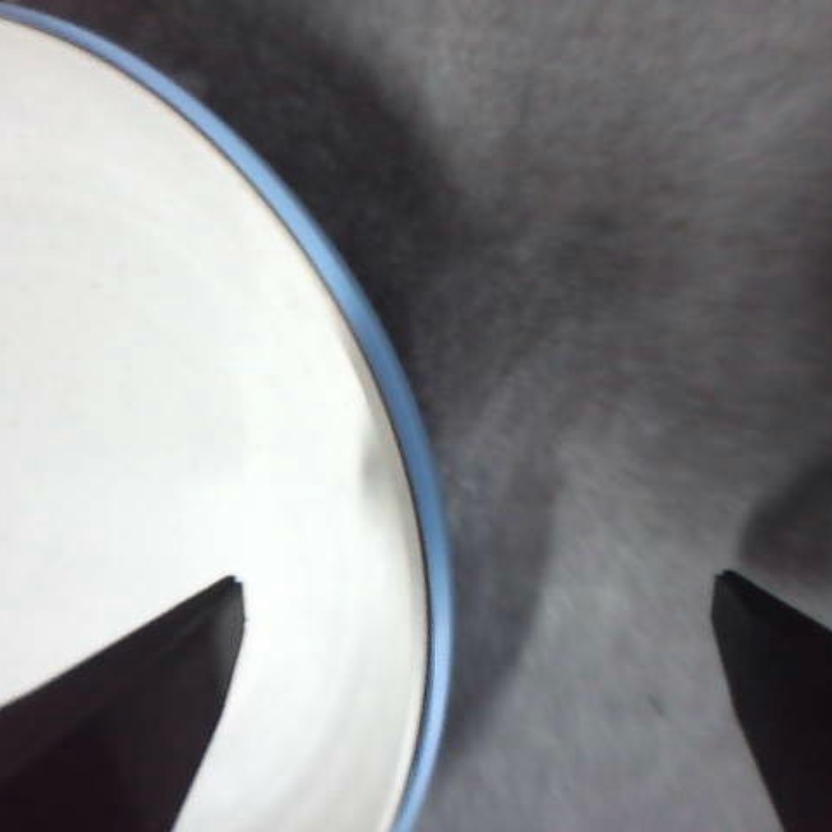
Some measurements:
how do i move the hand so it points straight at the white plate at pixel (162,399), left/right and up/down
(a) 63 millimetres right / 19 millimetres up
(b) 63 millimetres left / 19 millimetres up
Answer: b
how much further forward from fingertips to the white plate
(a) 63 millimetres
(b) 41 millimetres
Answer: b
